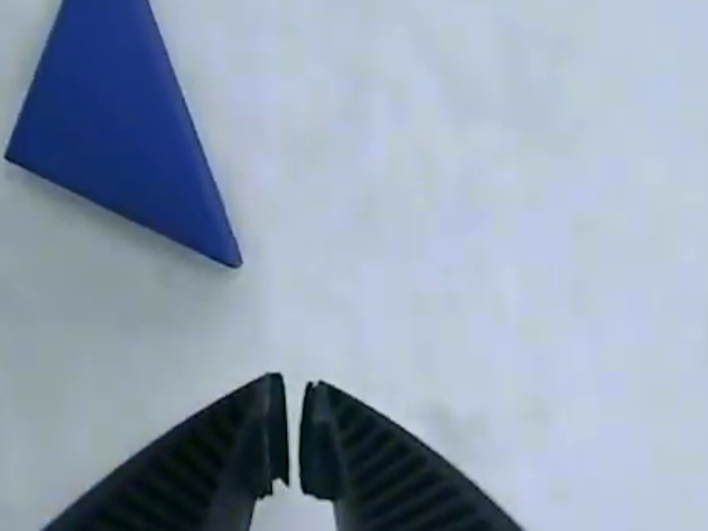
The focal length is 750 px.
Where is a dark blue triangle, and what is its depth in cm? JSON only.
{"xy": [112, 106], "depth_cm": 13.4}
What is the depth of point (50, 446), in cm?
16.1
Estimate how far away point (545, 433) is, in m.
0.155
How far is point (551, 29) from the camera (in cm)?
13.5
